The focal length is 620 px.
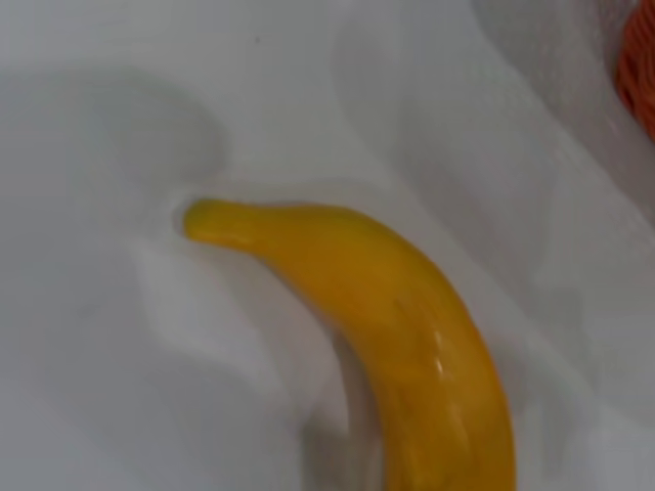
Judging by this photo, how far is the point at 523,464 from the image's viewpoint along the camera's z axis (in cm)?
22.1

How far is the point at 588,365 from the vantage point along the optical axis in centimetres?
23.0

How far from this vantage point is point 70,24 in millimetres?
196

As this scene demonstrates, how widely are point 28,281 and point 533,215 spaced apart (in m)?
0.173

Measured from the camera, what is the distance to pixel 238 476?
0.198 m

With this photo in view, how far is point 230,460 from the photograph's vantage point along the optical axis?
198 mm

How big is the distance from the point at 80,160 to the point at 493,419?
0.147 metres

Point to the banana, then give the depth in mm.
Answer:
(410, 327), 182 mm

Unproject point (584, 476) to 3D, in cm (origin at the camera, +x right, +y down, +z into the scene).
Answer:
(9.5, 8.2, 22.6)

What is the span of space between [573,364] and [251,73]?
0.507 feet

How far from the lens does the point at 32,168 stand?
19.1 cm

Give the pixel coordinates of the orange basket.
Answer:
(641,61)

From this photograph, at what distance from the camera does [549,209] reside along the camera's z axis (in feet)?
0.763

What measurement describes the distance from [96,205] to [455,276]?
0.122m

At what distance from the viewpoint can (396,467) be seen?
18.8 cm

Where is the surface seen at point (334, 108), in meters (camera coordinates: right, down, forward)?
(0.005, -0.048, 0.216)
